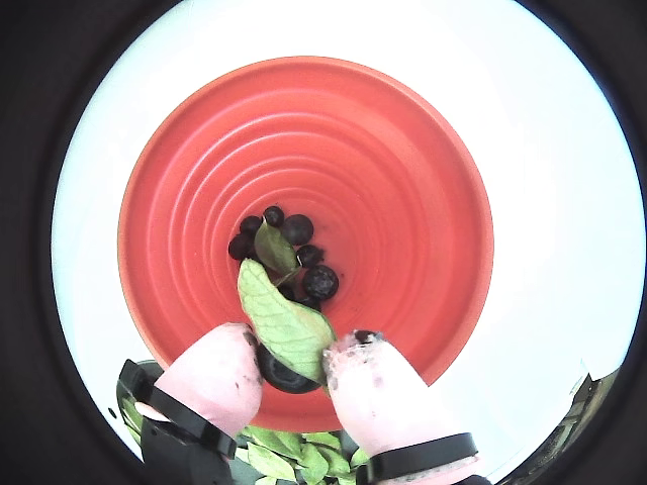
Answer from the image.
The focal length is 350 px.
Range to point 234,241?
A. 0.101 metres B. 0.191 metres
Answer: B.
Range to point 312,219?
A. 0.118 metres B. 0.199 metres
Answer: B.
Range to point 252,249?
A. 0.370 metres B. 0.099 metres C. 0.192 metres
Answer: C.
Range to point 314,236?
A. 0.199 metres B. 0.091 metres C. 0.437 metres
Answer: A.
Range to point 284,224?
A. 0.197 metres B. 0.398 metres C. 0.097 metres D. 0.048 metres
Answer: A.
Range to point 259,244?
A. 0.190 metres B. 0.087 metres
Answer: A.
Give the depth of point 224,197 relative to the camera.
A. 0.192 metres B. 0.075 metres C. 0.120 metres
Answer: A.
